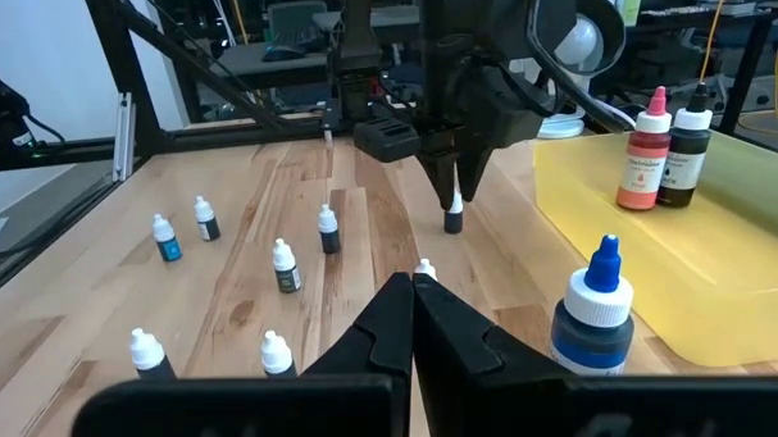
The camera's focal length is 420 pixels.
If this photo were rotated a quarter turn anticlockwise, which part would the dropper bottle at (691,133) end up in, top or bottom?
top

Scanning sideways across the image, starting from which edge, right or left, would the dropper bottle at (691,133) turn up sooner?
right

The yellow tray at (699,249) should sit in the middle of the final image. Adding canvas is not allowed, only trimming: which side, right or left?
left

